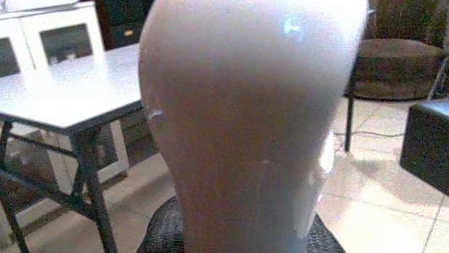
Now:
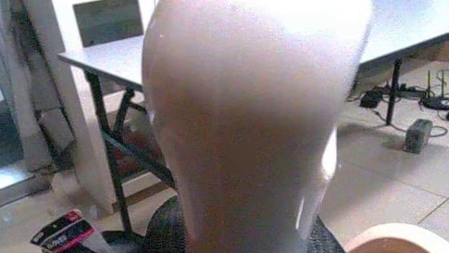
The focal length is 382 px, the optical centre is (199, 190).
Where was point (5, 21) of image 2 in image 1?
out of view
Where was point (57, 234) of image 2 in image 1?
out of view
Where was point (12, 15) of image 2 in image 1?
out of view
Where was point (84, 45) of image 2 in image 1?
out of view
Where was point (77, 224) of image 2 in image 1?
out of view
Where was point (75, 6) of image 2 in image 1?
out of view
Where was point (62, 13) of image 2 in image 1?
out of view
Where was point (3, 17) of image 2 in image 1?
out of view
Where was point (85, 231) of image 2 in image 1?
out of view
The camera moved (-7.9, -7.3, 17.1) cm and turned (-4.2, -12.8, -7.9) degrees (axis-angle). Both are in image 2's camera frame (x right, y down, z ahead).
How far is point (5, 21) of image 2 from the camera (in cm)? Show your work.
Match in image 1: out of view, so can't triangulate
Estimated depth ≈ 131.6 cm
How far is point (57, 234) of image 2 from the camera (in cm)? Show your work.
Match in image 1: out of view, so can't triangulate
Estimated depth ≈ 85.5 cm
